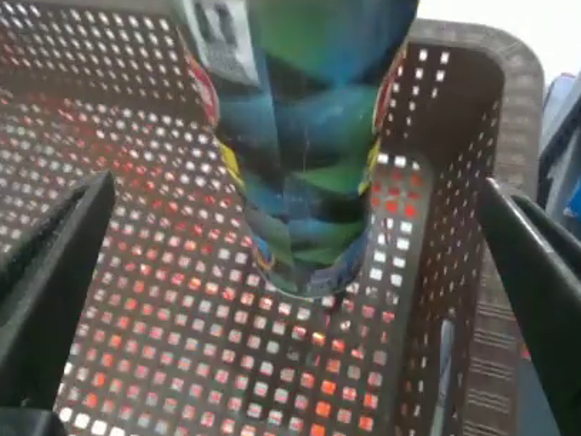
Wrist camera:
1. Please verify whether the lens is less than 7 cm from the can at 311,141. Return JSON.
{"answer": false}
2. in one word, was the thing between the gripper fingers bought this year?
unknown
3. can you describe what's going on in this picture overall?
a camera looks down into a brown plastic basket full of small square holes, with dark gripper fingers on both sides. between them is a cylindrical container with a green, blue and black pattern. some red shows through the holes in the basket.
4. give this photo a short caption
colorful container over a perforated basket
